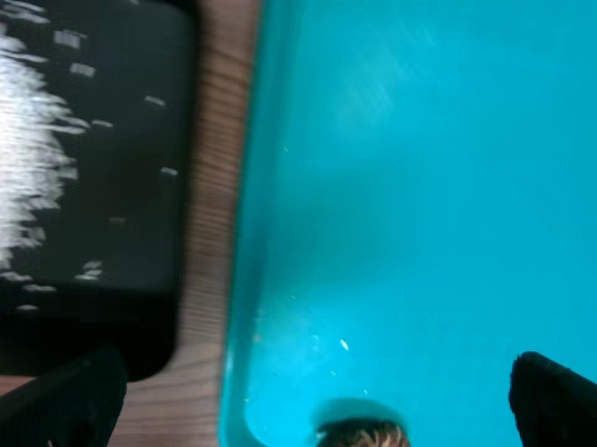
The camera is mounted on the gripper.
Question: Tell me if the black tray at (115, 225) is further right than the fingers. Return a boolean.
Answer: False

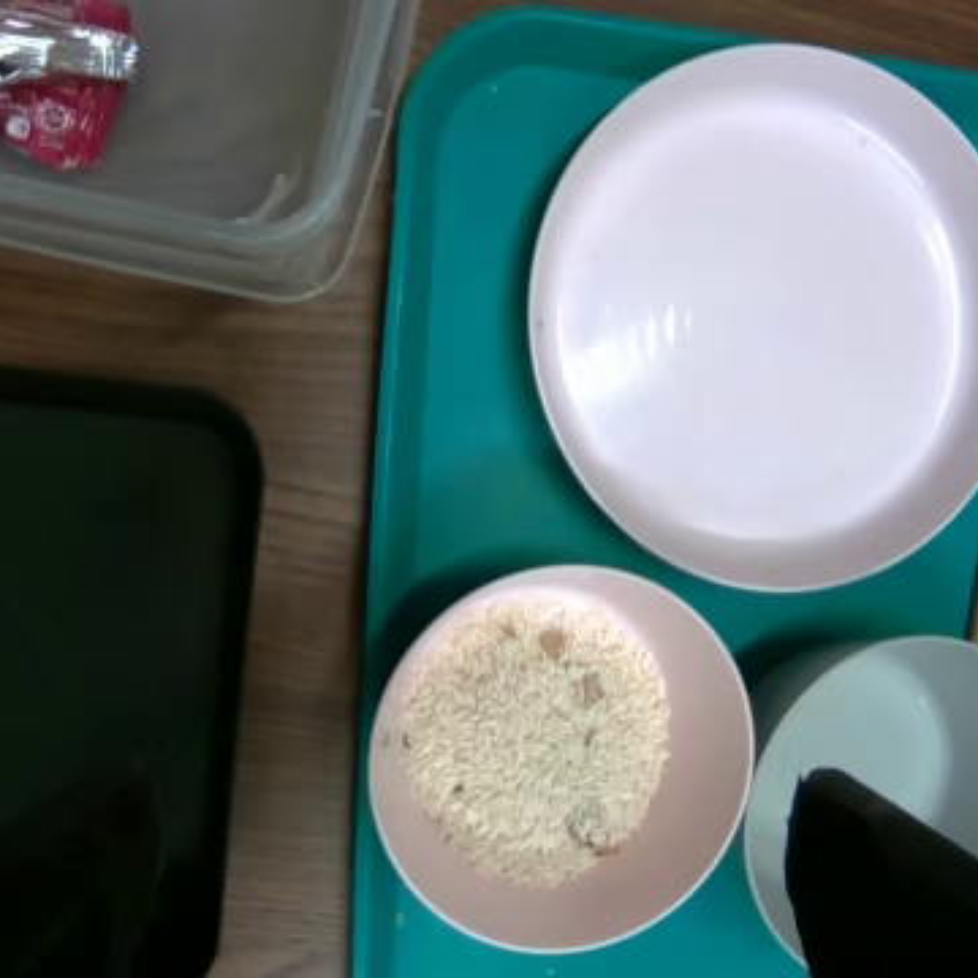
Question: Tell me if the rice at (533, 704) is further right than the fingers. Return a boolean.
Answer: True

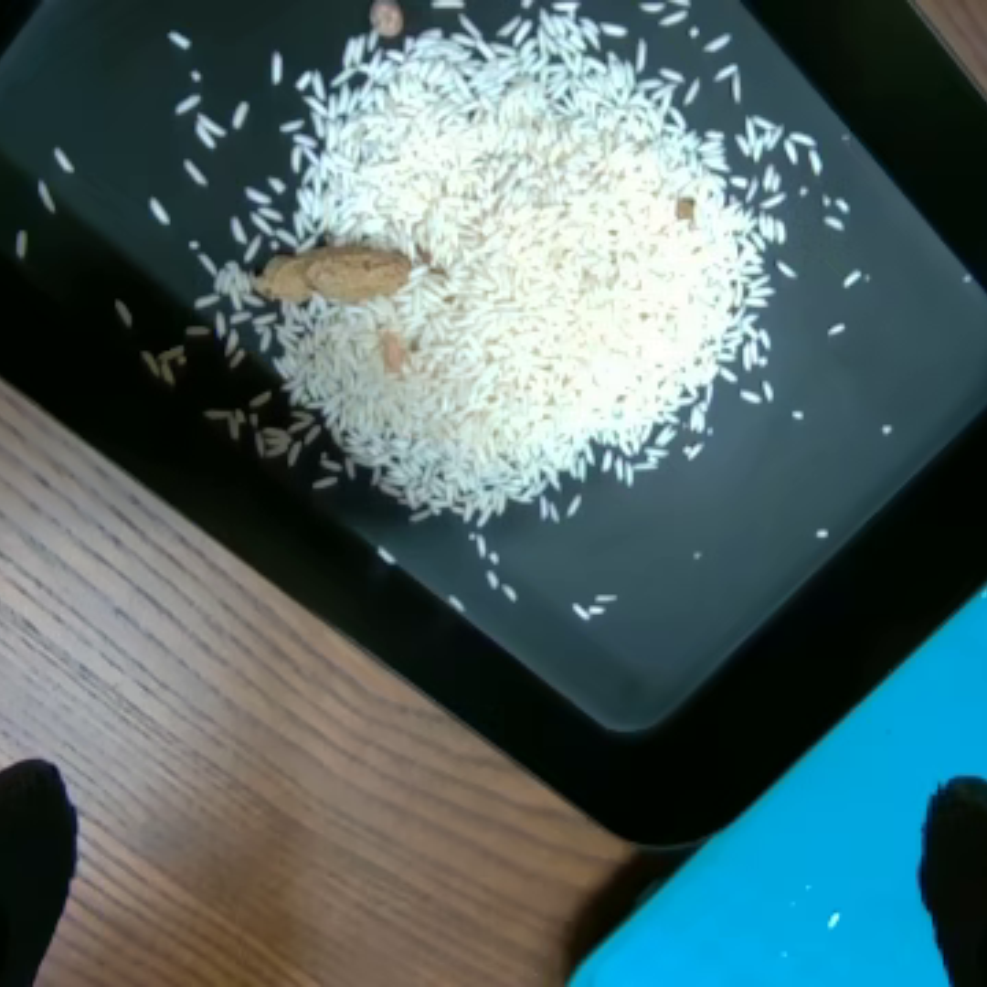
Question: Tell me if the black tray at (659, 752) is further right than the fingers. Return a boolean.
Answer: True

